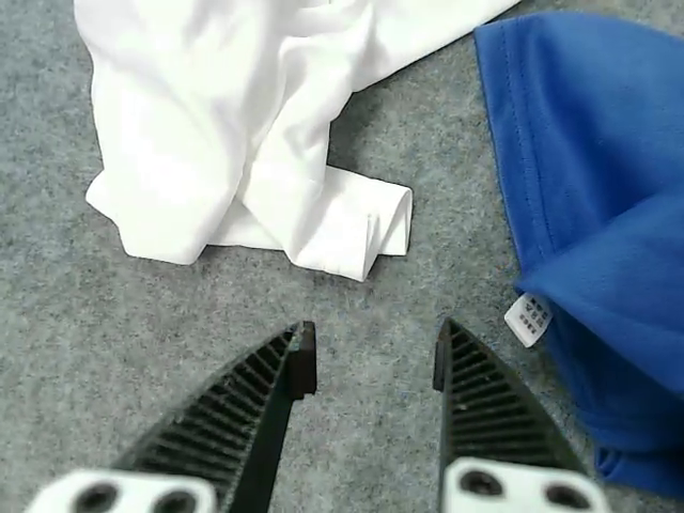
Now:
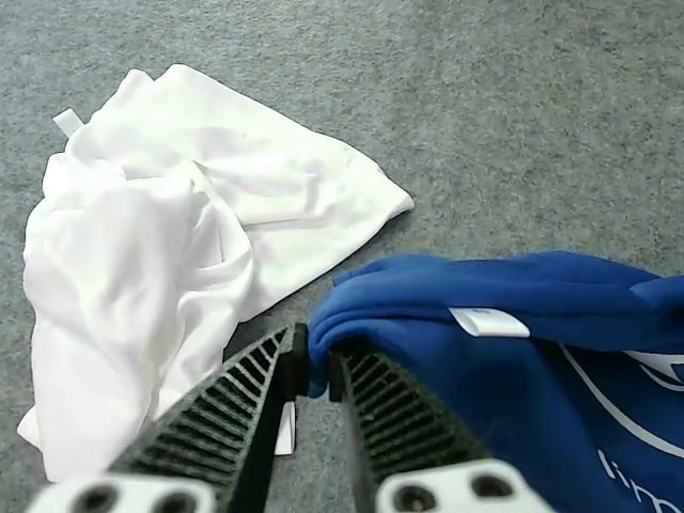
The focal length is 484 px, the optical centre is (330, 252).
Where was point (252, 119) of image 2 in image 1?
out of view
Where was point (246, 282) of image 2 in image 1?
[364, 34]
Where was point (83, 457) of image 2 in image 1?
[165, 233]
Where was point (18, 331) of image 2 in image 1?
[73, 83]
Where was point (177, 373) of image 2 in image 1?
[276, 144]
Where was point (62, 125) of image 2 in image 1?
out of view
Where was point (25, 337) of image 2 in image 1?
[82, 90]
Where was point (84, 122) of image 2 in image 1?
out of view
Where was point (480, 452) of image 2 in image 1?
on the gripper
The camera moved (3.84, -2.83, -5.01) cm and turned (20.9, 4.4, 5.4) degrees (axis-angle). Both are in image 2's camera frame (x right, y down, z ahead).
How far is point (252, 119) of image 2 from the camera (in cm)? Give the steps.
Match in image 1: out of view, so can't triangulate
Depth by eye: about 32.2 cm
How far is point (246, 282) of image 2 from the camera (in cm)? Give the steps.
Match in image 1: (364, 34)
Lens distortion: small
Corrected for the turn = (364, 34) rotated by (-20.9, -4.4, -5.4) degrees = (314, 223)
Shift in x = 314 - 246 = 68 px
Pixels from centre = 314 - 330 = -16 px
Depth = (focal length * move right - pixels from centre * move ahead) / shift = (484 * 3.84 - (-16) * (-5.01)) / 68 = (1858.56 - 80.16) / 68 = 1778.4 / 68 = 26.2 cm
